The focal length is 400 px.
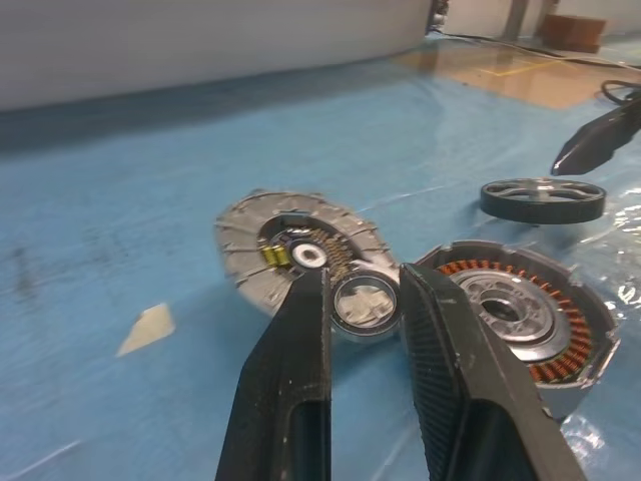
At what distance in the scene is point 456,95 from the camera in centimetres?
58.7

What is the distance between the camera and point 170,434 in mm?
167

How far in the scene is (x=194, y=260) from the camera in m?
0.26

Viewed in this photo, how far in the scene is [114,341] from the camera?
0.674 ft

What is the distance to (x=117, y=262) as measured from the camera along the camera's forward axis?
258mm

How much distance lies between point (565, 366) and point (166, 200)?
0.29 meters

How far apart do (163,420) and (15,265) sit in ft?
0.54

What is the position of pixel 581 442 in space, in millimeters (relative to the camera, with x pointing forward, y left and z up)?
(168, -113, -87)

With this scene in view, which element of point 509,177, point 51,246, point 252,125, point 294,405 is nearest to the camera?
point 294,405

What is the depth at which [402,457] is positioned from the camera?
0.528 feet

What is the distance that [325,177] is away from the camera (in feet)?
1.18

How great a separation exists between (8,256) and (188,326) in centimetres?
14.9

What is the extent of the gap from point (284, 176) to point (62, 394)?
0.782 ft

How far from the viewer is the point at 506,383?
2.47 inches

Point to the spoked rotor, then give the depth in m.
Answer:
[541,198], 0.271 m

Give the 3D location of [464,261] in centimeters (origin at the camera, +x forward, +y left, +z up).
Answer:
(21.9, -7.9, -1.1)

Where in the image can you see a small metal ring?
(363, 302)

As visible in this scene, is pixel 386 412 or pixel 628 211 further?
pixel 628 211

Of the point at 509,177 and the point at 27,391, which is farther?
the point at 509,177
